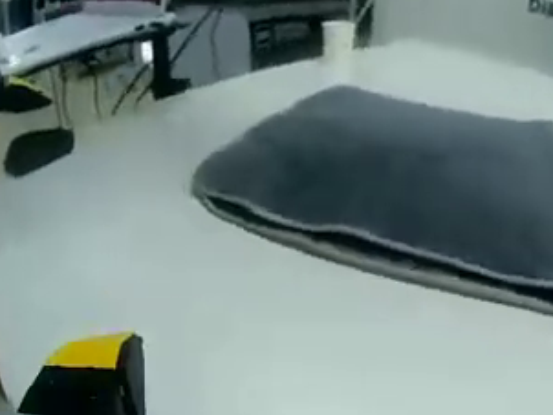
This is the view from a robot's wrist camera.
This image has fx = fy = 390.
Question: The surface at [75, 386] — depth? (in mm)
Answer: 78 mm

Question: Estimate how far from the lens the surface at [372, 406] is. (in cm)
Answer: 18.3 cm

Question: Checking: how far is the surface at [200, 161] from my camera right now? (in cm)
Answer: 40.8 cm

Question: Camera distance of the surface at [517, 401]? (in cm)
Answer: 16.9 cm

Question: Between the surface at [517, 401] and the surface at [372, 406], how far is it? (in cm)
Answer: 8.4 cm

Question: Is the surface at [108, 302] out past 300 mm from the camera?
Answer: no

